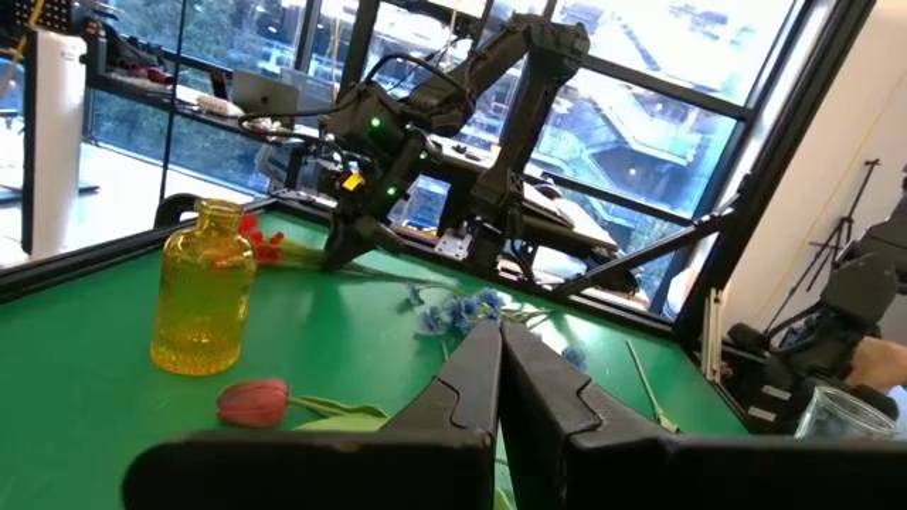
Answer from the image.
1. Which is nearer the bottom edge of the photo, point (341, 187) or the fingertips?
The fingertips are closer to the bottom edge than point (341, 187).
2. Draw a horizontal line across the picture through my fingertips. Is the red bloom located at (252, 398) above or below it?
The red bloom located at (252, 398) appears below the fingertips in the picture.
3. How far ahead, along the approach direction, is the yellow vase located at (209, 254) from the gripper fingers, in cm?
That'd be 21.1 cm.
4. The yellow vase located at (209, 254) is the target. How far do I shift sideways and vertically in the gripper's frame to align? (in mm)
Move 188 mm to the left and 51 mm down.
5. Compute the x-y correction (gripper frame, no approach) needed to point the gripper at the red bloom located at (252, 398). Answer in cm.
Aligning the claw with the red bloom located at (252, 398) in the gripper frame takes 15.3 cm to the left and 14.4 cm down.
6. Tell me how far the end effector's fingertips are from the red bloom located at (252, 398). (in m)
That's about 0.271 m.
